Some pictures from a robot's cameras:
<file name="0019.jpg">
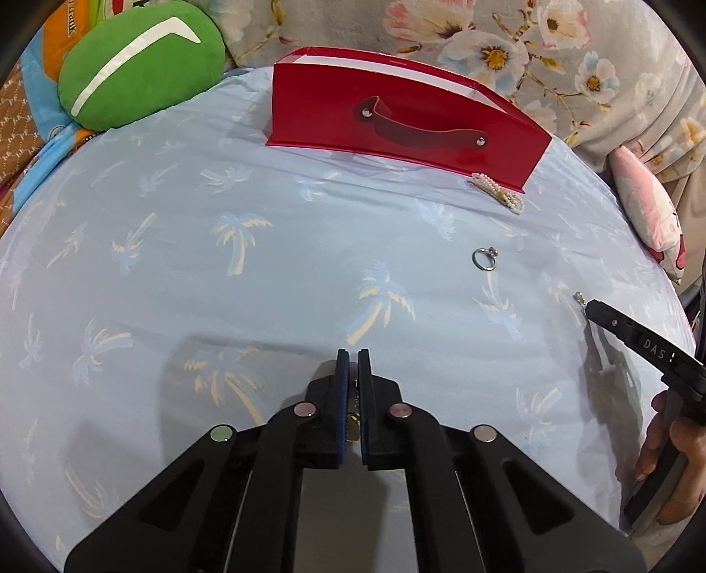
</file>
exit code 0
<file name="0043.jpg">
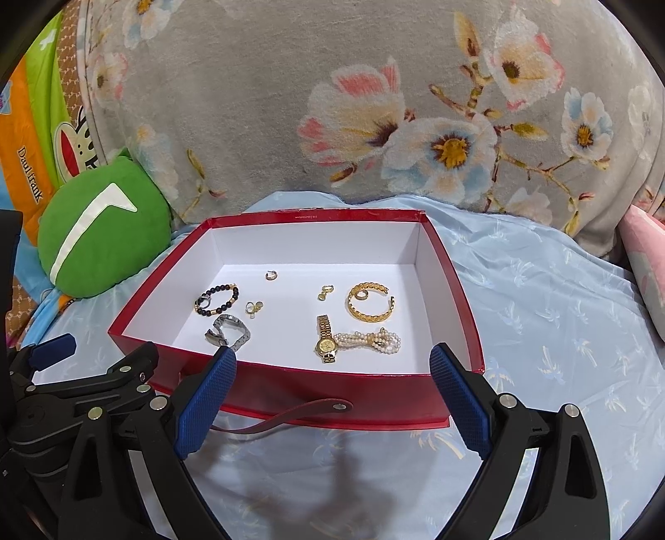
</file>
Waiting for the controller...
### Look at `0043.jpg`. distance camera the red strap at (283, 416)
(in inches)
About 6.4 in

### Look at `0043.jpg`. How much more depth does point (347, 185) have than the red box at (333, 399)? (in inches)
About 11.3 in

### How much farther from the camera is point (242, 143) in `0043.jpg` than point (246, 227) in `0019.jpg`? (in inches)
8.8 in

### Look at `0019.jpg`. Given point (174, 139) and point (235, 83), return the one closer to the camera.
Point (174, 139)

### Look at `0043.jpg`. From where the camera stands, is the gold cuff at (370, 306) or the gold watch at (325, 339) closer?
The gold watch

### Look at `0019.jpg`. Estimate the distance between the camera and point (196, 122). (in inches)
About 10.7 in

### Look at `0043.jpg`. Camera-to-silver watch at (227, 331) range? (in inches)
About 11.5 in

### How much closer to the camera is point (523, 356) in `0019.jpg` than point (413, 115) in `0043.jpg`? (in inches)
7.4 in

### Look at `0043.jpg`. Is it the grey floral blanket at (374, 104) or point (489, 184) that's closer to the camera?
The grey floral blanket at (374, 104)

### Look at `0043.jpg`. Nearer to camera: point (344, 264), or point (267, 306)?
Point (267, 306)

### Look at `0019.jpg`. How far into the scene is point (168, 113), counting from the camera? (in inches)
About 11.9 in

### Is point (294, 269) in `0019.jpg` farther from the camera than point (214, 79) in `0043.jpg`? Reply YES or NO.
NO

